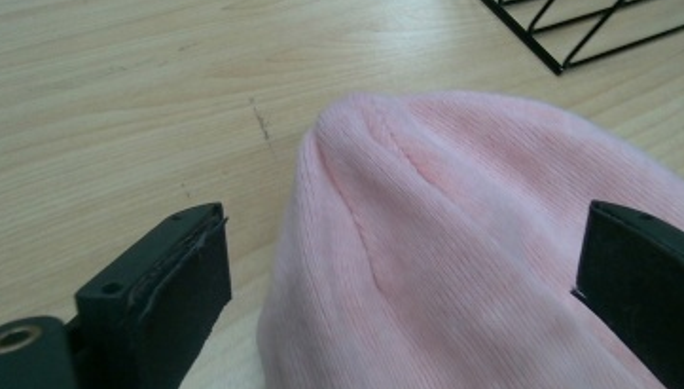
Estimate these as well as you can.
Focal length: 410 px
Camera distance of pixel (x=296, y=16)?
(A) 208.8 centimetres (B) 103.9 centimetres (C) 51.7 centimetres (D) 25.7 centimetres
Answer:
D
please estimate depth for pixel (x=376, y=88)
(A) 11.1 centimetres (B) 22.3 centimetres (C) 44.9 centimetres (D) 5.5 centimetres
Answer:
B
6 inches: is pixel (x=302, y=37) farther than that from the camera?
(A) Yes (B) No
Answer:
A
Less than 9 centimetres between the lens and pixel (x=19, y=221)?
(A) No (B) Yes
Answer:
A
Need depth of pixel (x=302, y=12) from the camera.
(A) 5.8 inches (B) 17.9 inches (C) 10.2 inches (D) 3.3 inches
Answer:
C
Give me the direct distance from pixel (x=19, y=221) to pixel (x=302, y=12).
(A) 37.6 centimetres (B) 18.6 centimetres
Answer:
B
